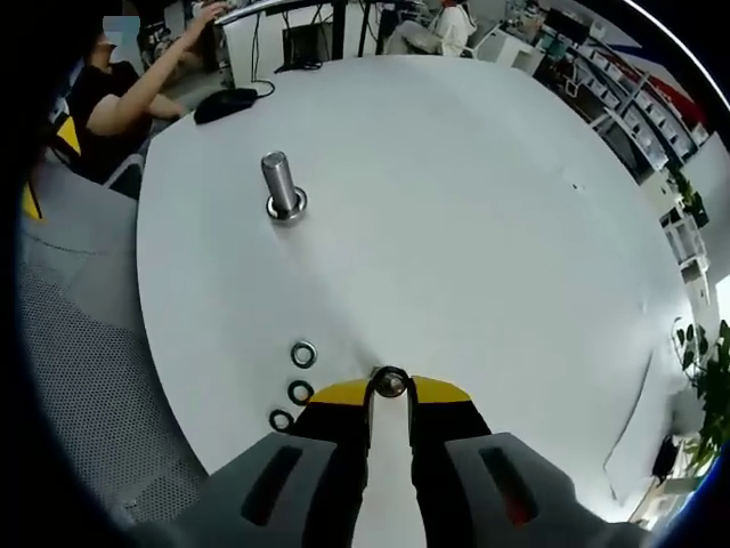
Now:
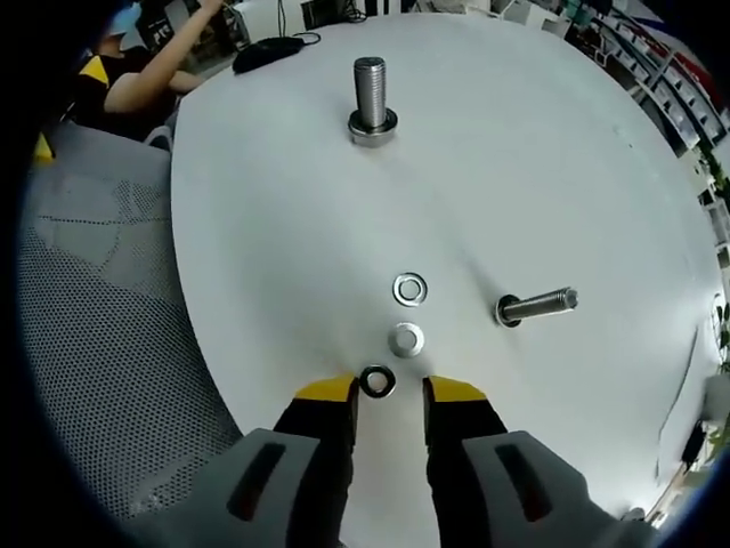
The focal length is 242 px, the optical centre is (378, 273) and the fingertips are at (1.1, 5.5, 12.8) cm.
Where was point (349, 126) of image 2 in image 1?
[267, 208]
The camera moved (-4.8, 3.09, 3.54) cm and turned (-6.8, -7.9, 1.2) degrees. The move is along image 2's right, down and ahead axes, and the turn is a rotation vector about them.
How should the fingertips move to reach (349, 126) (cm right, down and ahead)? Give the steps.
Same point in image 1: (267, 208)
Lens distortion: too large to triangulate
Depth ≈ 15.0 cm
Right of the camera ≈ -2.1 cm
Down from the camera ≈ -10.6 cm
Offset = (right, down, depth) - fingertips = (-2.1, -10.6, 15.0) - (1.1, 5.5, 12.8) = (-3.2, -16.1, 2.2) cm
Is that point where the fingertips would close? no
